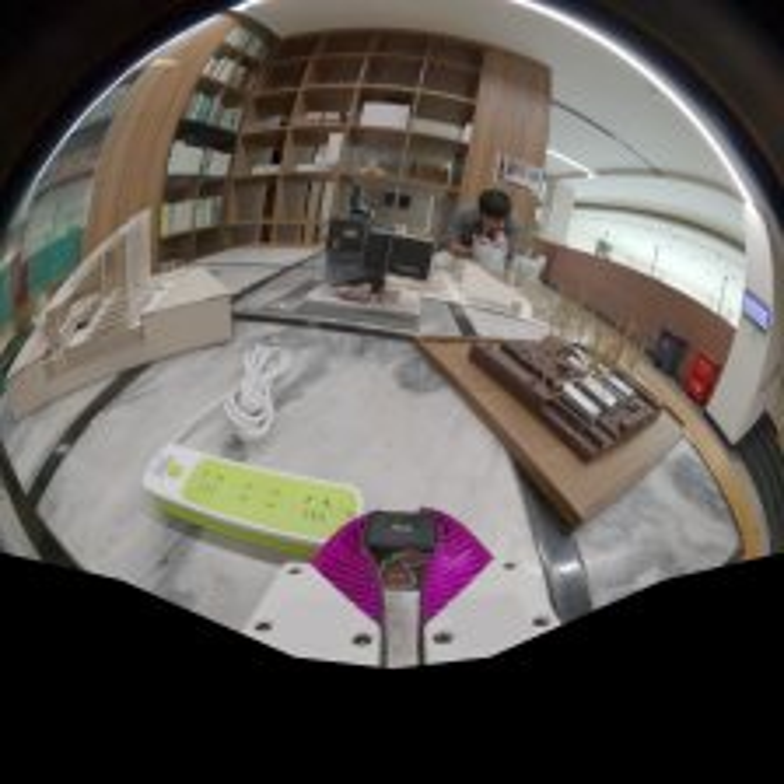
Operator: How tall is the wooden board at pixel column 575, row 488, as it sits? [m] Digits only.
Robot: 0.021
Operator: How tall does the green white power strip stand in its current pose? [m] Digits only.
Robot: 0.033
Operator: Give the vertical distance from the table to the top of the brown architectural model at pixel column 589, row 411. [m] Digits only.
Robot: 0.049
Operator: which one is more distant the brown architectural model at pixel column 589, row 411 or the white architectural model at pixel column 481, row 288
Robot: white architectural model
